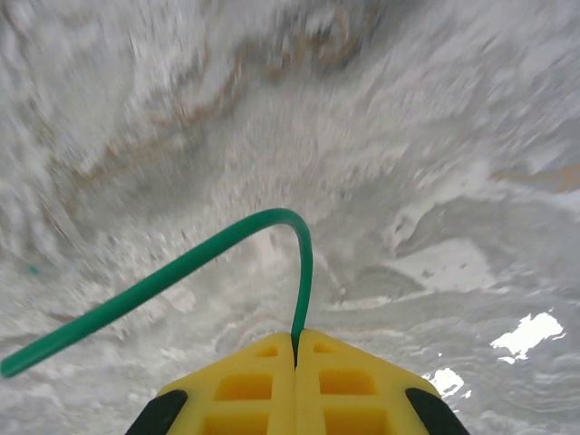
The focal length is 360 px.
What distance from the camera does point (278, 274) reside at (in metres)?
0.144

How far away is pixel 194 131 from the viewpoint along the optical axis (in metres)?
0.150

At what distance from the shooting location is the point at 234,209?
147mm

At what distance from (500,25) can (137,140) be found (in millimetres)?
149

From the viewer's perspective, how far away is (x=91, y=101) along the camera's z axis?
0.160 meters

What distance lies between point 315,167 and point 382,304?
59mm

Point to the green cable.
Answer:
[180,267]

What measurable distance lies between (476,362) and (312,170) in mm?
94

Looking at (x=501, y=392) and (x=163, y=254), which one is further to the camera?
(x=163, y=254)

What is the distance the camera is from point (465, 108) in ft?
0.415

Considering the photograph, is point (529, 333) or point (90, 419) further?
point (90, 419)

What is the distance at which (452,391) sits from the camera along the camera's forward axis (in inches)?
5.18

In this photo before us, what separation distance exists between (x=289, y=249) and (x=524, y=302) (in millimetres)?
87

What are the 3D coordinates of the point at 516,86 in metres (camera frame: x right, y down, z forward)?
(0.079, -0.046, 0.122)

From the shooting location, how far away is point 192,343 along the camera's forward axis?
0.154 metres

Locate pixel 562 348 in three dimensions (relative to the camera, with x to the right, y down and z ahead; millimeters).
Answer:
(95, 46, 123)

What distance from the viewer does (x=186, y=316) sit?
155 millimetres
